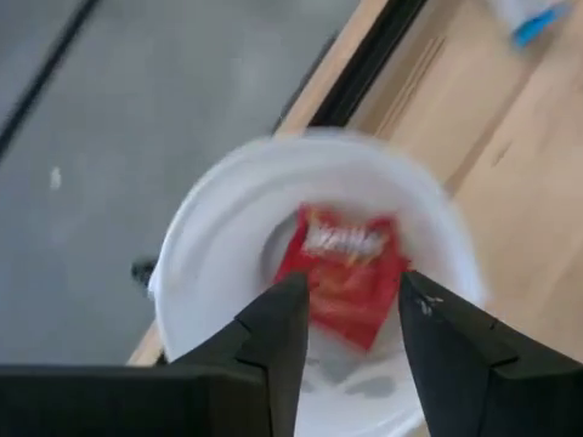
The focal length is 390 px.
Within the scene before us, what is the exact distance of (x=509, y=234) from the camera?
0.852 ft

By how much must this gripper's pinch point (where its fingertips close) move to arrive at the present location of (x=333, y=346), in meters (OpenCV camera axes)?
(0.011, 0.069, 0.163)

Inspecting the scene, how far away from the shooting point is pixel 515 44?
0.895 feet

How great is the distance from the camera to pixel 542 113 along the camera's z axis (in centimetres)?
26.3

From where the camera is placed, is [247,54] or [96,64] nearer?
[247,54]

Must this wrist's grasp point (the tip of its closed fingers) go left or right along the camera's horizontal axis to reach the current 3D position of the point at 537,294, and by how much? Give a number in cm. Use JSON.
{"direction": "right", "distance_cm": 14.7}

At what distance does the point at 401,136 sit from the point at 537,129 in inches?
3.70

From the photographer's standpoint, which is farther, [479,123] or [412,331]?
[479,123]

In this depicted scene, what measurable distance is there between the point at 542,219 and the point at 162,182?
45.74 inches

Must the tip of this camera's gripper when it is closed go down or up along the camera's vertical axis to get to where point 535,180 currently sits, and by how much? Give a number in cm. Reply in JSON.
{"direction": "up", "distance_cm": 4.7}

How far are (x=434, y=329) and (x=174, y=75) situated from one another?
1367 millimetres

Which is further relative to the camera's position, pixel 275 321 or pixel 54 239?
pixel 54 239

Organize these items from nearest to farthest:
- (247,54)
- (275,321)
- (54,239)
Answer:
1. (275,321)
2. (247,54)
3. (54,239)

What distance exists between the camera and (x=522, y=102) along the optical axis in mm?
267

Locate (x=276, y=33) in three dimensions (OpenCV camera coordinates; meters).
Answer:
(-0.045, -0.569, 1.218)

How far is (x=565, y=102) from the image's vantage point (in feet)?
0.851

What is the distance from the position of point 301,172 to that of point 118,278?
3.944 feet

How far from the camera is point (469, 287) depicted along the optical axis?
16.6 cm

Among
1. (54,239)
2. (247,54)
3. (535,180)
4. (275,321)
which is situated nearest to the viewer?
(275,321)

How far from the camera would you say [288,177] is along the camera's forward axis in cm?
21.6

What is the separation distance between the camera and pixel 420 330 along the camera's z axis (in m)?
0.083

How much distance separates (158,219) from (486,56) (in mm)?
1127

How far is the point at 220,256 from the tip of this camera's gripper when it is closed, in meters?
0.132

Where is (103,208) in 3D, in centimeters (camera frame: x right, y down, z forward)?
(-59.9, -3.3, 130.6)

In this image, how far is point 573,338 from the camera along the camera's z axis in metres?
0.242

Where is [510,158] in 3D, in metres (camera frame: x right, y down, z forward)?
(0.154, -0.042, 0.265)

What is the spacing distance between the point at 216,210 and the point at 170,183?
1098 mm
